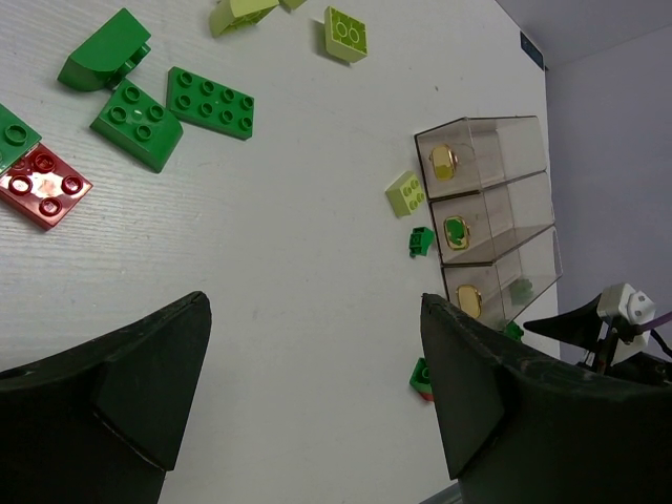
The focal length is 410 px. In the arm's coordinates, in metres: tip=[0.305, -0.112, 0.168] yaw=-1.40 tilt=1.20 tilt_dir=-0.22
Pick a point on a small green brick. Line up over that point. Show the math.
Small green brick: at (347, 32)
Going straight down, the gripper lands at: (147, 309)
Offset right in the picture ≈ 0.151 m
Offset up in the picture ≈ 0.257 m
Picture right, in the arm's axes = (cos(yaw), sin(yaw)) = (cos(-1.40), sin(-1.40)) = (0.170, -0.985)
Picture up, in the arm's axes = (-sin(yaw), cos(yaw)) = (0.985, 0.170)
Move = offset right * picture right + offset up * picture up = 0.151 * (0.170, -0.985) + 0.257 * (0.985, 0.170) = (0.279, -0.105) m
Target = tip + move = (0.305, -0.112) + (0.279, -0.105) = (0.584, -0.217) m
Distance to move = sqrt(0.279^2 + (-0.105)^2) = 0.298 m
Already lined up (within 0.02 m)? 0.298 >= 0.02, so no
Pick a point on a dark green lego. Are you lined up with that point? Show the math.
Dark green lego: at (112, 51)
Going straight down, the gripper lands at: (147, 309)
Offset right in the picture ≈ -0.043 m
Offset up in the picture ≈ 0.140 m
Picture right, in the arm's axes = (cos(yaw), sin(yaw)) = (cos(-1.40), sin(-1.40)) = (0.170, -0.985)
Picture up, in the arm's axes = (-sin(yaw), cos(yaw)) = (0.985, 0.170)
Move = offset right * picture right + offset up * picture up = -0.043 * (0.170, -0.985) + 0.140 * (0.985, 0.170) = (0.131, 0.066) m
Target = tip + move = (0.305, -0.112) + (0.131, 0.066) = (0.436, -0.046) m
Distance to move = sqrt(0.131^2 + 0.066^2) = 0.147 m
Lined up (within 0.02 m)? 0.147 >= 0.02, so no
